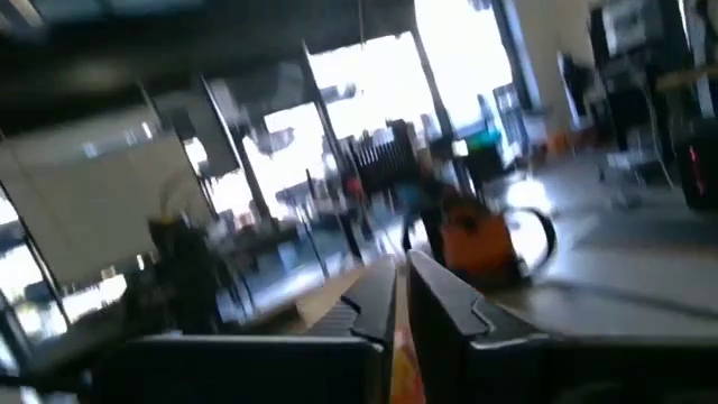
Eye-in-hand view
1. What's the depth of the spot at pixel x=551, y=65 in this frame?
4.63 m, roughly.
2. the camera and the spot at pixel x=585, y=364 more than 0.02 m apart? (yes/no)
yes
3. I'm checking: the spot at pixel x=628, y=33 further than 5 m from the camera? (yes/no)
no
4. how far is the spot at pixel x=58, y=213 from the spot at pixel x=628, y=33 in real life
4.13 m
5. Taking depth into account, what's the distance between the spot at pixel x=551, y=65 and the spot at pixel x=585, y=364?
Best guess: 5.46 m.
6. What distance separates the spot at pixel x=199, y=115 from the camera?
It's about 3.43 m away.
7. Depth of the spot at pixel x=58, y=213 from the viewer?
1.89 m or so.
